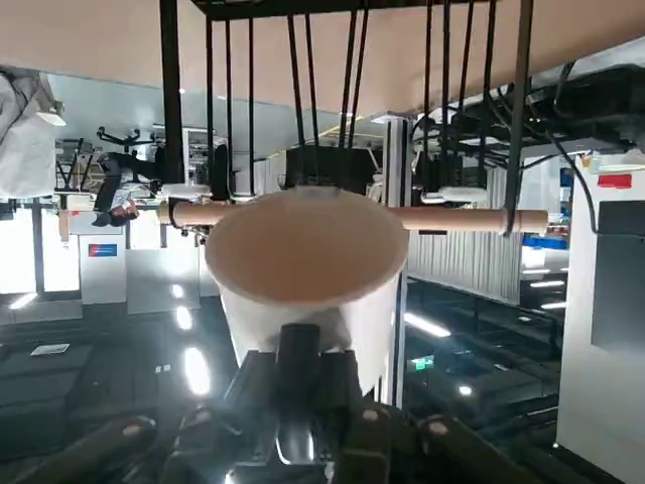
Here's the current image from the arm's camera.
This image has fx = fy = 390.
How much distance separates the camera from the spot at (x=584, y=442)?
That's 131.0 inches.

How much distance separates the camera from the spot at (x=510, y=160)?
That's 8.9 inches.

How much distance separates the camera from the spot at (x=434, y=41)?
That's 14.7 inches.

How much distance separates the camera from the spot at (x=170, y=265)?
That's 251.2 inches.

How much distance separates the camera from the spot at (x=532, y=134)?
That's 20.8 inches.

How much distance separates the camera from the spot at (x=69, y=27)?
That's 14.2 inches.

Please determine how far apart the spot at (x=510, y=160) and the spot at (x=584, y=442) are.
I get 162.9 inches.

